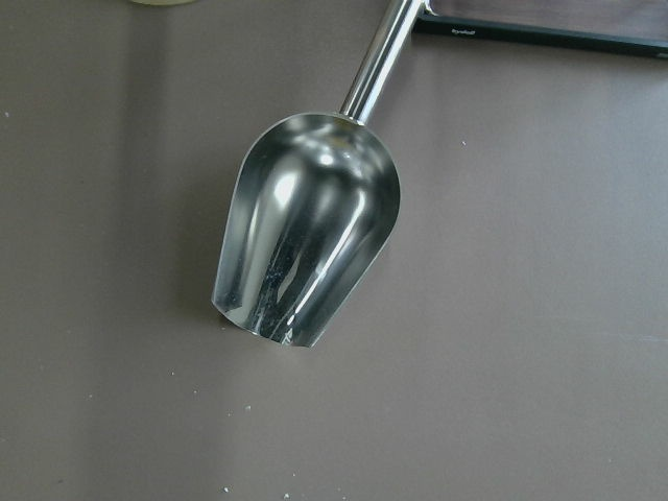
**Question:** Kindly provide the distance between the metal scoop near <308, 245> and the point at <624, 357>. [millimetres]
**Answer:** 233 millimetres

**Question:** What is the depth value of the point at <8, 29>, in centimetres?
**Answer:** 31.3 centimetres

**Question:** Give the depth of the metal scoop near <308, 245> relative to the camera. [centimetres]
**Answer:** 29.7 centimetres

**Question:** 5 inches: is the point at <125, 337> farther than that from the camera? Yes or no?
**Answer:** yes

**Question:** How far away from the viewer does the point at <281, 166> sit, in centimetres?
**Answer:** 28.8 centimetres

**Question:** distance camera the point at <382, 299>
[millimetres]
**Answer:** 324 millimetres

